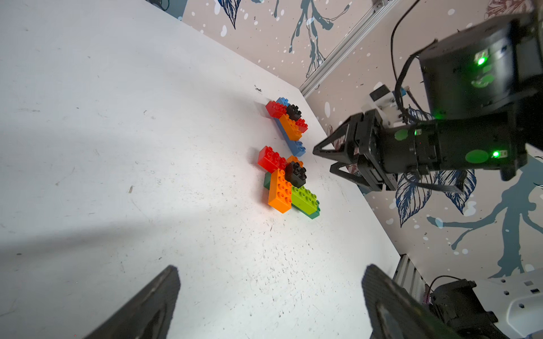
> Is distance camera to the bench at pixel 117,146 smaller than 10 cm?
No.
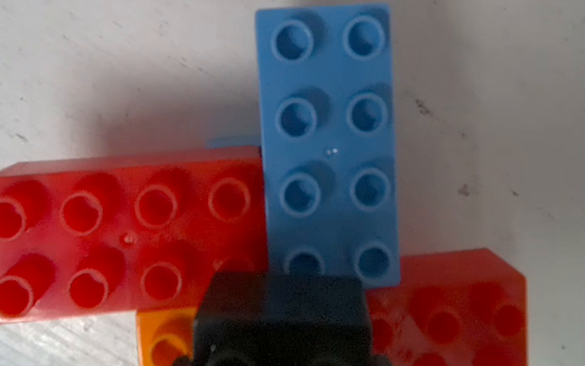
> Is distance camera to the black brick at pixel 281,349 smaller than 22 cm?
Yes.
